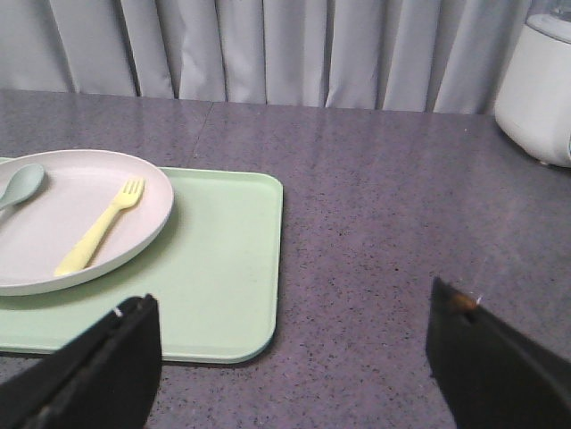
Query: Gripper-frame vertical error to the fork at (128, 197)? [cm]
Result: 9.2 cm down
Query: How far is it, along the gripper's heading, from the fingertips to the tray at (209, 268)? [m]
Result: 0.260 m
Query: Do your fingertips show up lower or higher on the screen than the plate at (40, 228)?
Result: lower
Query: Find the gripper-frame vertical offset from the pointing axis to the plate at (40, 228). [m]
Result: 0.105 m down
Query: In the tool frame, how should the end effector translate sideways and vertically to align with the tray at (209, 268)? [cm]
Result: 7.3 cm left, 12.7 cm down
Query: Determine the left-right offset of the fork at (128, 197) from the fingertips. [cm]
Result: 17.6 cm left
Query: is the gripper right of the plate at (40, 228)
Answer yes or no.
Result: yes
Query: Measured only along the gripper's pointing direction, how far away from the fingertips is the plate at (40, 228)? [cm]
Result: 30.3 cm
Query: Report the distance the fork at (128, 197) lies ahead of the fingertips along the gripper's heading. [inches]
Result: 14.1 in
